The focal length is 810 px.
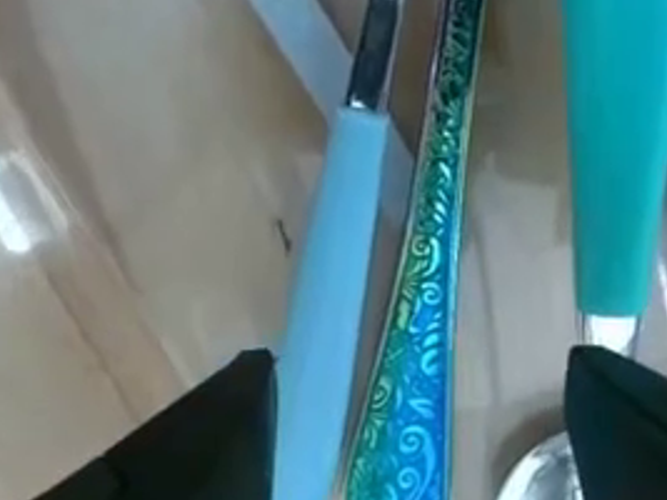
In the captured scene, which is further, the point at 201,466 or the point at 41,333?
the point at 41,333

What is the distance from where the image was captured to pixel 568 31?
105 millimetres

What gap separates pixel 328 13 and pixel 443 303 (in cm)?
5.0

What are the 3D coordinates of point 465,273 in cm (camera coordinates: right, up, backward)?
(2.2, -0.4, -13.7)

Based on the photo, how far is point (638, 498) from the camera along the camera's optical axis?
0.09 meters

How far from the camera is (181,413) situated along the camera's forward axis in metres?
0.09

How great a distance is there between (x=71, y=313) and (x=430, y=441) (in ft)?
0.24

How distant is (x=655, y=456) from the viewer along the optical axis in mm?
87

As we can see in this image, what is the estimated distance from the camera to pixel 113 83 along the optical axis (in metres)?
0.14

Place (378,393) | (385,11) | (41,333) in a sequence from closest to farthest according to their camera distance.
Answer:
(385,11), (378,393), (41,333)

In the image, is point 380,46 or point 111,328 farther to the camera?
point 111,328

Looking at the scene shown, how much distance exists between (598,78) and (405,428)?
0.07 meters

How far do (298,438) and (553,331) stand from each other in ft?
0.15

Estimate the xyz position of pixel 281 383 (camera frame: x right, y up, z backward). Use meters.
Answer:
(-0.009, -0.022, -0.137)

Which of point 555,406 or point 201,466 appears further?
point 555,406

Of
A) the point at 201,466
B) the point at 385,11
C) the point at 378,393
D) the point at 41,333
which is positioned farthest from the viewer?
the point at 41,333

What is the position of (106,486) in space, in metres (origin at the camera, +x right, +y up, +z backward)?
(-0.019, -0.020, -0.070)

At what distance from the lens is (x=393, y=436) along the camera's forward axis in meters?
0.14

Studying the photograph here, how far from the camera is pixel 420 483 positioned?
0.15 meters

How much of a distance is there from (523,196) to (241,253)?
5.1 centimetres

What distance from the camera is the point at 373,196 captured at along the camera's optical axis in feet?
0.41

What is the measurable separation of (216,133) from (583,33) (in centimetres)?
6.3

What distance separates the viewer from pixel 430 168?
0.409 ft
